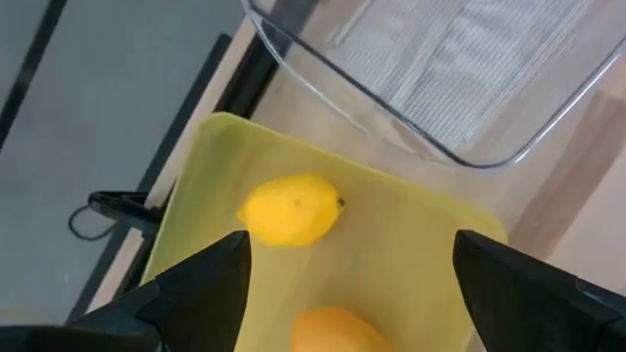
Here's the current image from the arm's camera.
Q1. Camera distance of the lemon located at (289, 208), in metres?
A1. 0.237 m

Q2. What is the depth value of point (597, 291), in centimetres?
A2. 6.8 cm

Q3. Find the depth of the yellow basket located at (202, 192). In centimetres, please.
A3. 26.0 cm

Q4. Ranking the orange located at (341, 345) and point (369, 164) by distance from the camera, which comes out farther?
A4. Point (369, 164)

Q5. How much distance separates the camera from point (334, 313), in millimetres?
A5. 243 mm

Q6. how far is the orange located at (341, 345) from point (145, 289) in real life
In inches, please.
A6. 6.9 in

